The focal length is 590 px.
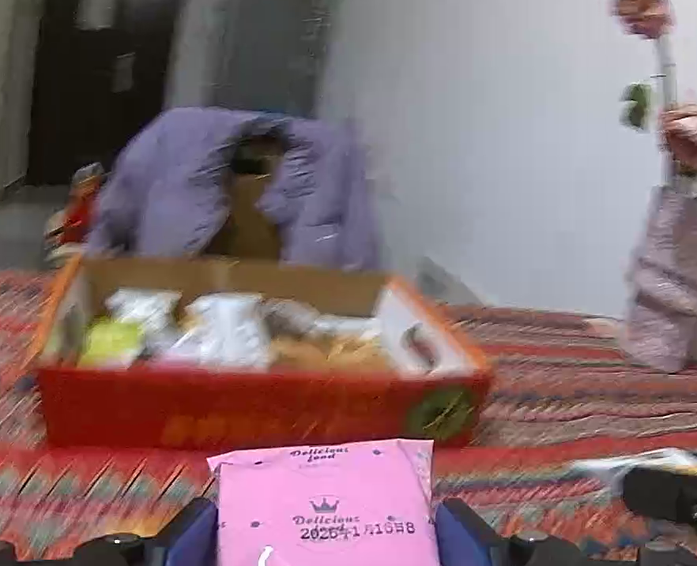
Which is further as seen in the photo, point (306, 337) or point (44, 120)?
point (44, 120)

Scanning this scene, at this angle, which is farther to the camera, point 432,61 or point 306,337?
point 432,61

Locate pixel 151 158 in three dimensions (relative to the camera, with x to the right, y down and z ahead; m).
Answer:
(-0.427, -0.283, 1.234)

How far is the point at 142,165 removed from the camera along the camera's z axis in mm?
1236

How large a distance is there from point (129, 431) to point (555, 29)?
4.081 feet

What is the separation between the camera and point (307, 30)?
2.885 metres

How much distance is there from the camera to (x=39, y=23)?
3.833m

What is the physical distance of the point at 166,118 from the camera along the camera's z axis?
4.144 feet

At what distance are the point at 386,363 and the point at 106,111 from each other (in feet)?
14.476

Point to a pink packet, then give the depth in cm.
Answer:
(334, 559), 11.7 cm

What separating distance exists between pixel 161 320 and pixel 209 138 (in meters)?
0.792

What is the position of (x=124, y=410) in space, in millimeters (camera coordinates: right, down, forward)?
(-144, 79, 355)

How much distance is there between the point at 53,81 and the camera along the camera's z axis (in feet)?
13.232

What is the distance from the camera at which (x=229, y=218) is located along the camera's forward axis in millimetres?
1278

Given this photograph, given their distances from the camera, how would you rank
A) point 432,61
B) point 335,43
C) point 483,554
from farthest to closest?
point 335,43 > point 432,61 > point 483,554

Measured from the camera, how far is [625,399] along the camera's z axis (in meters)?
0.606

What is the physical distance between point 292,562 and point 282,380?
0.263 m

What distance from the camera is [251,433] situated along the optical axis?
0.388 metres
